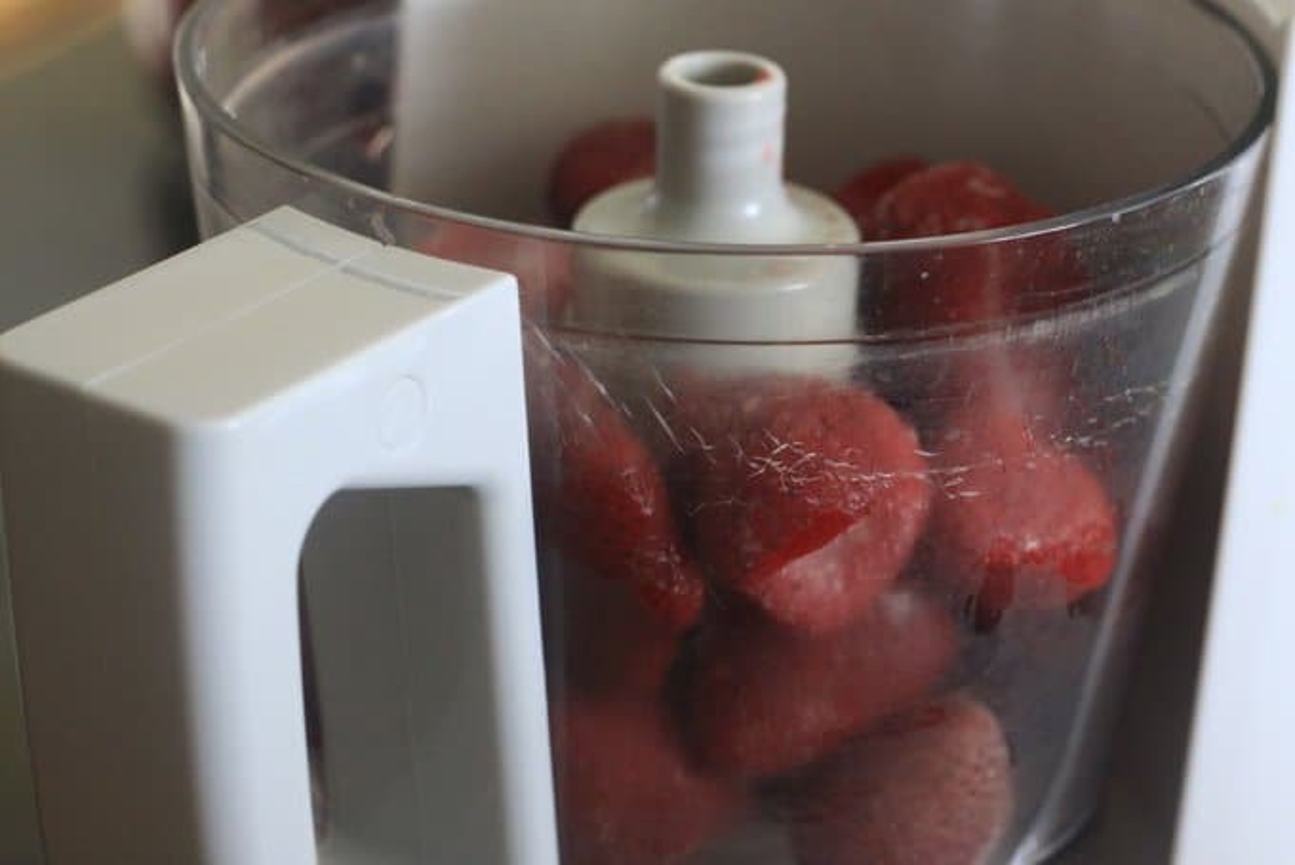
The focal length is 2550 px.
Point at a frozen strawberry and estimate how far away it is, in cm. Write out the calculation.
Pixel: (602, 488)
Endpoints: (526, 343), (678, 625)
Apparent span = √((678 - 526)² + (625 - 343)²) = 320 px
Real span ≈ 4.0 cm
Distance from the camera = focal length × real span / apparent span = 2550 × 4.0 / 320 = 31.9 cm
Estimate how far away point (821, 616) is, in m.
0.322
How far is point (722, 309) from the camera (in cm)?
31.6
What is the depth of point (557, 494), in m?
0.321
